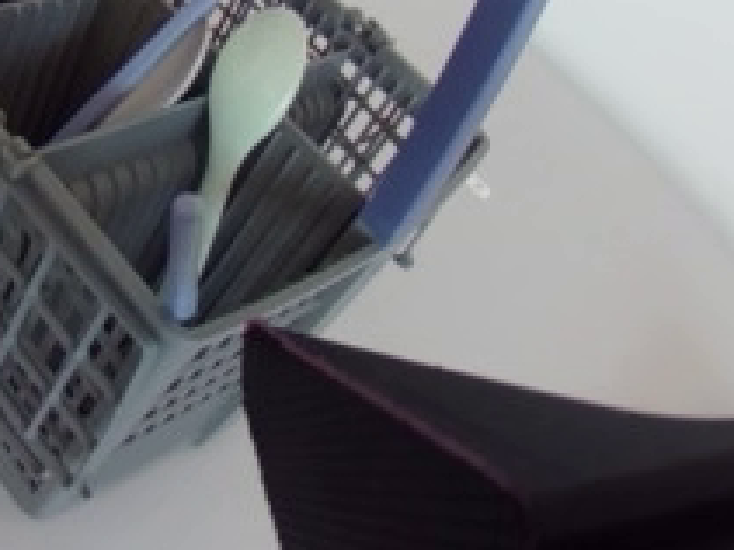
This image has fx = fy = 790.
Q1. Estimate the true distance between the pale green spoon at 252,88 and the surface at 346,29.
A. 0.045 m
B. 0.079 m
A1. B.

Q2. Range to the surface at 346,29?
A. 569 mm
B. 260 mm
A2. B.

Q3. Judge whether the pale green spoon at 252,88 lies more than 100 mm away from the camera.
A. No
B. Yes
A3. B.

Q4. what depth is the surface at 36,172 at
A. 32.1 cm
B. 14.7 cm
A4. B.

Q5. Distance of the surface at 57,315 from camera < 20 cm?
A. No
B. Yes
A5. B.

